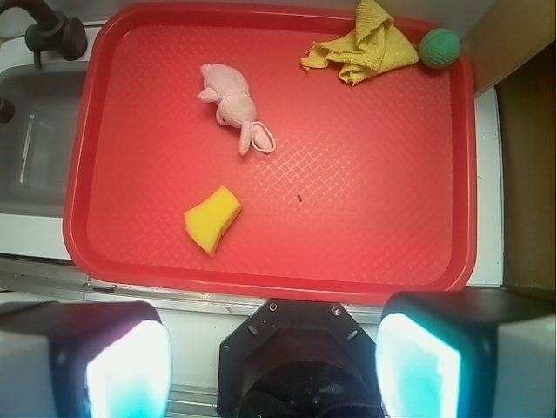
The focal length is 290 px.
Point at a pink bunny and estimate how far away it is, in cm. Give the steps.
Pixel: (227, 89)
Endpoints: (205, 64), (268, 152)
Apparent size = √((268 − 205)² + (152 − 64)²) = 108 px
Real size ≈ 10.6 cm
Depth = focal length × real size / apparent size = 290 × 10.6 / 108 = 28.5 cm
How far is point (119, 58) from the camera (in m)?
0.303
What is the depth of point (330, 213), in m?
0.285
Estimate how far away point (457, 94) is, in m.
0.287
